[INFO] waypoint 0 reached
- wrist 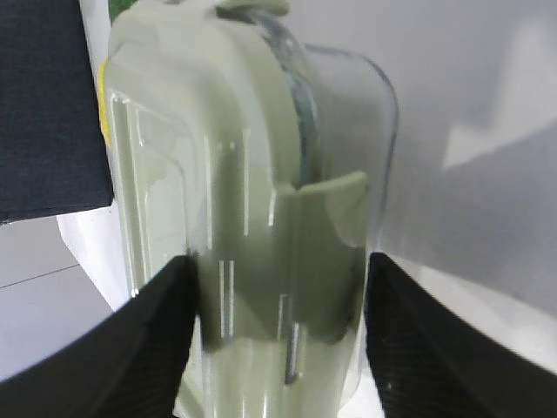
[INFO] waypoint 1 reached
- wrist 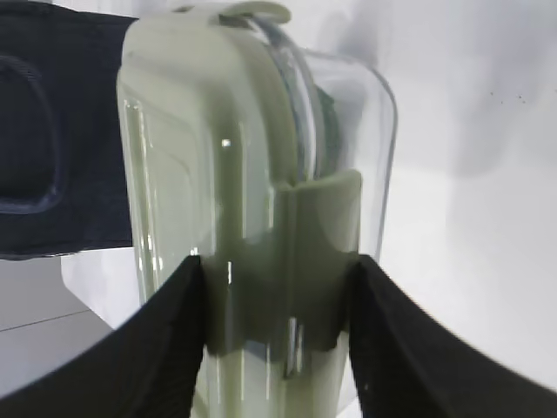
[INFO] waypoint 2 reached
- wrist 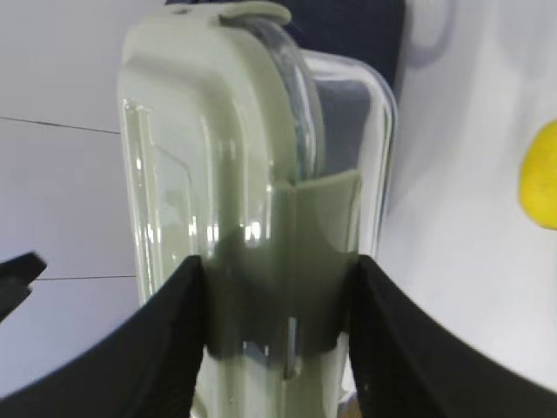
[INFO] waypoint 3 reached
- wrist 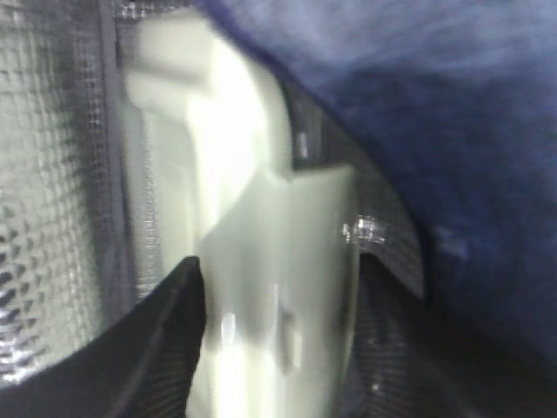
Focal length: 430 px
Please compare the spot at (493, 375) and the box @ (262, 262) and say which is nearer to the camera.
the spot at (493, 375)
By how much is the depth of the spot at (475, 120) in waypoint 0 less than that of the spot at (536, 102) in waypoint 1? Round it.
9cm
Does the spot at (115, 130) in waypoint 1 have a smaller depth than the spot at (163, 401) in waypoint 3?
nope
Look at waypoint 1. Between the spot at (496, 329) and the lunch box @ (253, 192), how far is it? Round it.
around 20cm
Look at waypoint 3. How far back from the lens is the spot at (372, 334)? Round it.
around 9cm
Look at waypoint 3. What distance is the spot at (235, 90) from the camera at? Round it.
around 9cm
